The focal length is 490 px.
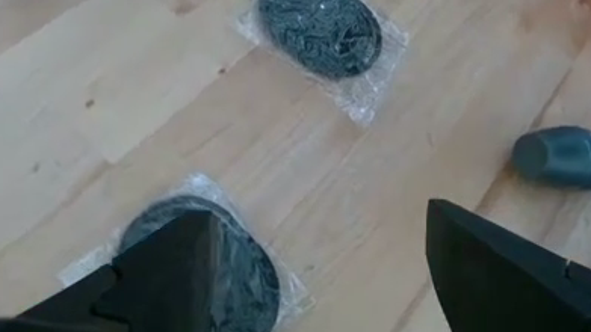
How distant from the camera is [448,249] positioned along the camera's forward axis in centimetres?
9.6

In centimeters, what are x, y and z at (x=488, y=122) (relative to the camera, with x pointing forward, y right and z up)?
(37.7, 14.7, 3.3)

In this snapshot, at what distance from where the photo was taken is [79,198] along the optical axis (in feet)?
0.877

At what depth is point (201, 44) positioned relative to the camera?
0.316 meters

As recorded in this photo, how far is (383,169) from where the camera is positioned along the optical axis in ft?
1.100

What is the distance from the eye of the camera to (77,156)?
0.272 m

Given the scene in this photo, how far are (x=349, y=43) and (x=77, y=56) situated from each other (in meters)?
0.184

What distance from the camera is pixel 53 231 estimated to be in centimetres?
25.8

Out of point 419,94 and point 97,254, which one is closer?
point 97,254

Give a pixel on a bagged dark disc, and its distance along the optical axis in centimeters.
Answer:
(245, 292), 27.8 centimeters

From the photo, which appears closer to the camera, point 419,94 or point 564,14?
point 419,94

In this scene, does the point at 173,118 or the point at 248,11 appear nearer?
the point at 173,118

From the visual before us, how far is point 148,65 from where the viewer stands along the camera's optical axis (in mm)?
300

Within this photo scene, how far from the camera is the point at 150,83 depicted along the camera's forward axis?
0.976ft

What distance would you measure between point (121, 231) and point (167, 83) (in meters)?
0.095

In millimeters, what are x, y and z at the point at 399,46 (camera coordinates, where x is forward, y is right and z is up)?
(369, 79, 91)

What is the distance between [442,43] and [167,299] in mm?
358

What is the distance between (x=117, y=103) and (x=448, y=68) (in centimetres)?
24.5
